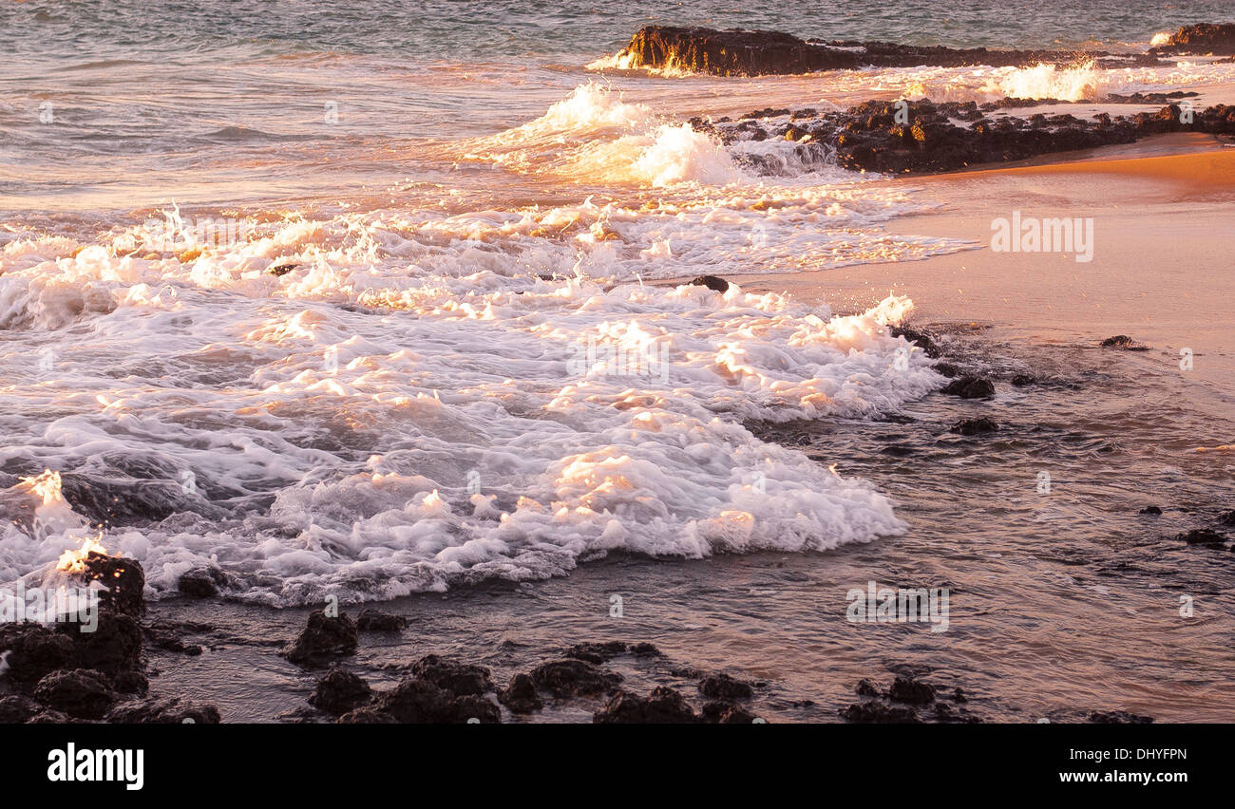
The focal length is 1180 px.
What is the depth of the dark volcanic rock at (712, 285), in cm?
1030.5
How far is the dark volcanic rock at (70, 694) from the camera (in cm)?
384.9
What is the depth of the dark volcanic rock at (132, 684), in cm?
404.7
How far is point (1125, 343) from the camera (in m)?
8.367
